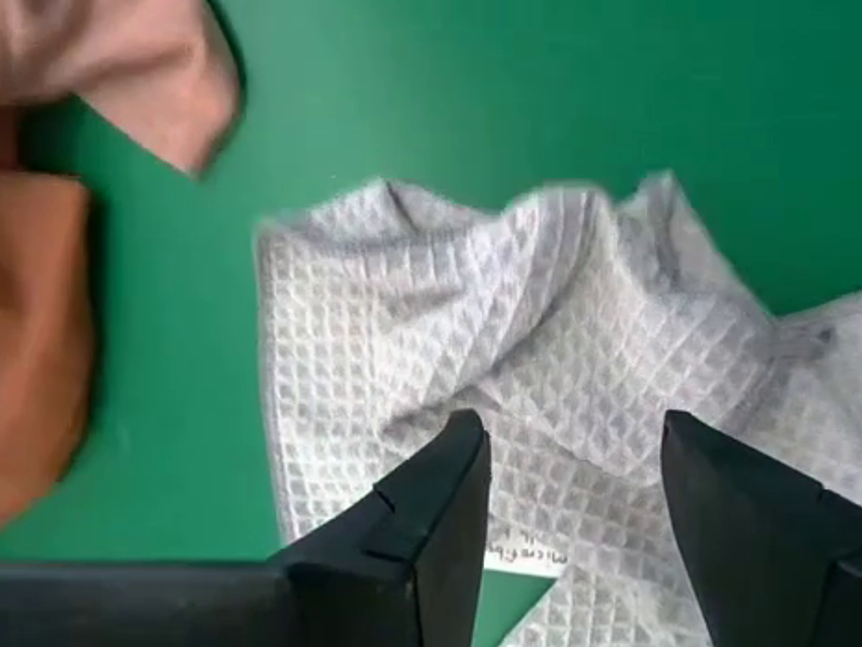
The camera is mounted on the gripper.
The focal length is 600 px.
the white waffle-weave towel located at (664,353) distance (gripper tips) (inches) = 3
